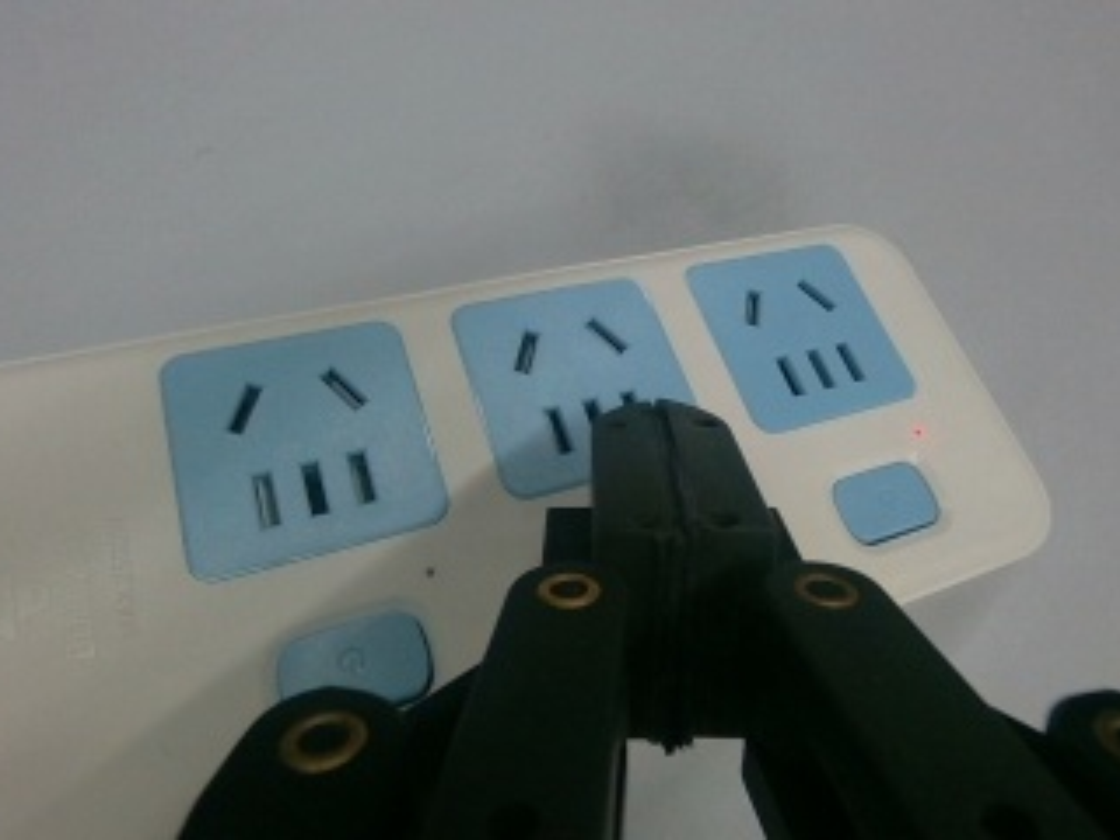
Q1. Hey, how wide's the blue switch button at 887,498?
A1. 11 mm.

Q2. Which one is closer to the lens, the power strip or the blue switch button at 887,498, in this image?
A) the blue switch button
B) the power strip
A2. B

